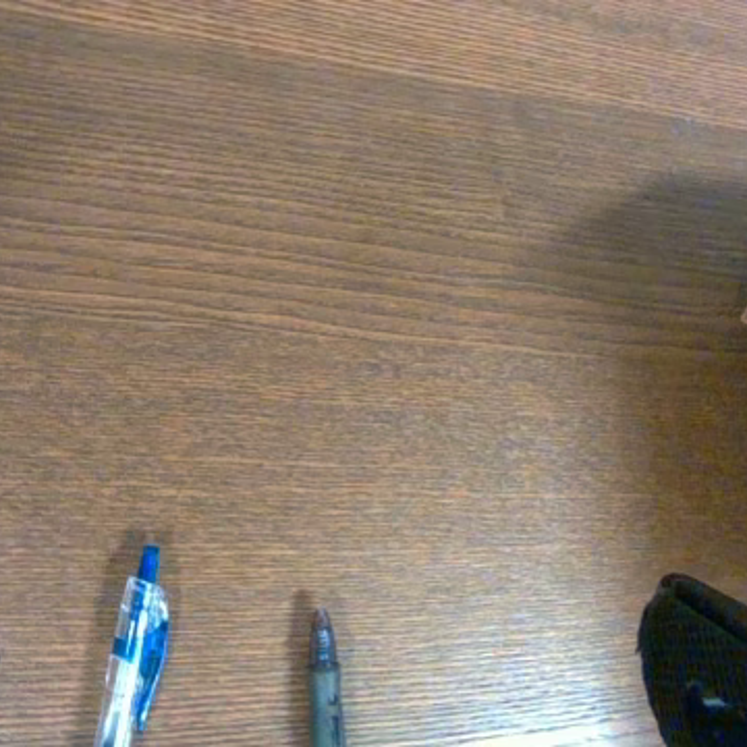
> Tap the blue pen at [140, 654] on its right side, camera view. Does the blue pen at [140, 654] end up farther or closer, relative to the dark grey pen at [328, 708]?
farther
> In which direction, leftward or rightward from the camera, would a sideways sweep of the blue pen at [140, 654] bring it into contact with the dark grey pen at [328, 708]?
rightward
